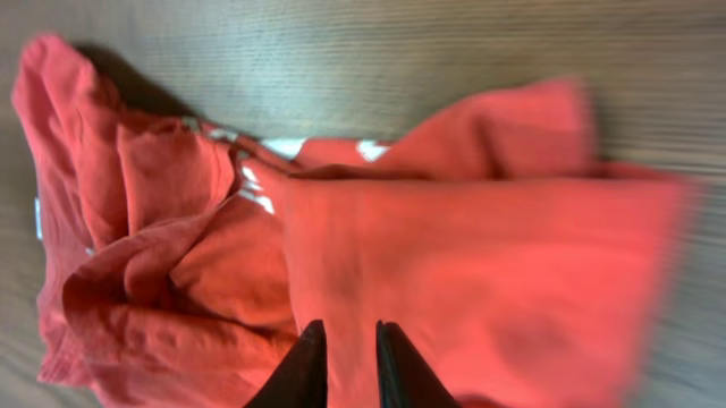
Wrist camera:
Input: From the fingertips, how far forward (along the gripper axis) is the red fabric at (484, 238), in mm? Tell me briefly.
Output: 58 millimeters or so.
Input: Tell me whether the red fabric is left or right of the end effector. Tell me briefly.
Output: Should be right.
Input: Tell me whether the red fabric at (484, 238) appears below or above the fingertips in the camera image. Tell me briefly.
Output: In the camera image, the red fabric at (484, 238) is above the fingertips.
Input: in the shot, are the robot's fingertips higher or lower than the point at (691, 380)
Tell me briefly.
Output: In the shot, the robot's fingertips appear higher than the point at (691, 380).
